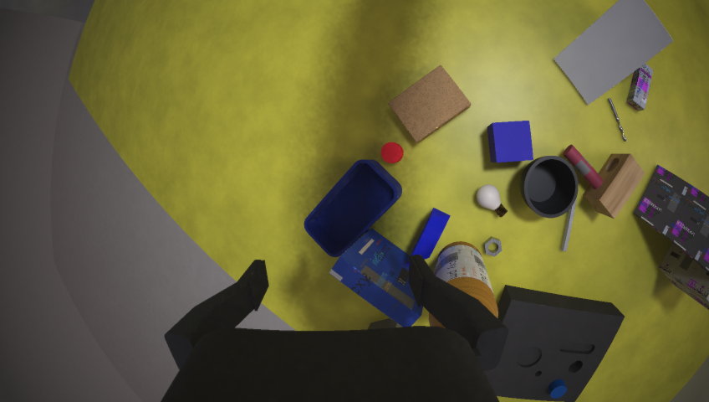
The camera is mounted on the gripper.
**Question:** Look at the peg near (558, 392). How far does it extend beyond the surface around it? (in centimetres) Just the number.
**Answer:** 1.4

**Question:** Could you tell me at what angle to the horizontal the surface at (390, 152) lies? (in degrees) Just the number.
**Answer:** 0

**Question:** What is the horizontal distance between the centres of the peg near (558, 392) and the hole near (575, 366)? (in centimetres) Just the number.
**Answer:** 3.7

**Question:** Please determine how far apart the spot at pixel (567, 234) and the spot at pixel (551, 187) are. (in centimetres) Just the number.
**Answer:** 6.0

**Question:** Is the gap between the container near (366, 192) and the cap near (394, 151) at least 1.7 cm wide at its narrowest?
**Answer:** Nope

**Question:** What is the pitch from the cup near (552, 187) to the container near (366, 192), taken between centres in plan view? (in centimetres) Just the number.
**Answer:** 21.9

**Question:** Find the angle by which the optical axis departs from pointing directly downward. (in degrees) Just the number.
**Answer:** 20

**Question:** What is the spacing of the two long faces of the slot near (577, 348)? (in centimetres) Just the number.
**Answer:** 1.5

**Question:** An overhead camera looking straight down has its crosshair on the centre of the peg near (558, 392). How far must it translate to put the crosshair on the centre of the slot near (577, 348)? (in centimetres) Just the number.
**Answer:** 6.3

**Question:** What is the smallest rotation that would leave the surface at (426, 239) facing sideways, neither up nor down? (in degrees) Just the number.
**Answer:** 21

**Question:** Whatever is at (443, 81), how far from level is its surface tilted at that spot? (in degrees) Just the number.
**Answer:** 0

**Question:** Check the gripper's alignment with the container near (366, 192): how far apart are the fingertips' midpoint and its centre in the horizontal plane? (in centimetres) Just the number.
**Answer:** 4.2

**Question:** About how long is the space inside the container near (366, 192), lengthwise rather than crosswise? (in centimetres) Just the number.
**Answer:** 10.7

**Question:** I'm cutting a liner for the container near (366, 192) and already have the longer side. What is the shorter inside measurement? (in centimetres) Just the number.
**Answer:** 5.3

